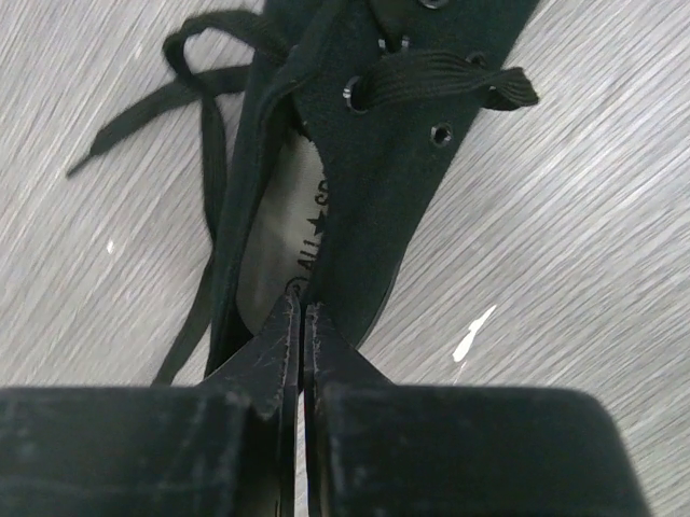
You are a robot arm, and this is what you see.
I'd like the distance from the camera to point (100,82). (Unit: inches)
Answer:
7.5 in
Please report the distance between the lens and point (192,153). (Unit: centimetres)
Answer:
19.2 cm
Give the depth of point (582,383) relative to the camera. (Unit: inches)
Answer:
7.4 in
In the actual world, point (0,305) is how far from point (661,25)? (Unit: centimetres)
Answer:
30.6 cm
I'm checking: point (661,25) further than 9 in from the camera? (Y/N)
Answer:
N
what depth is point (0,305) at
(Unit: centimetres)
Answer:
22.9 cm
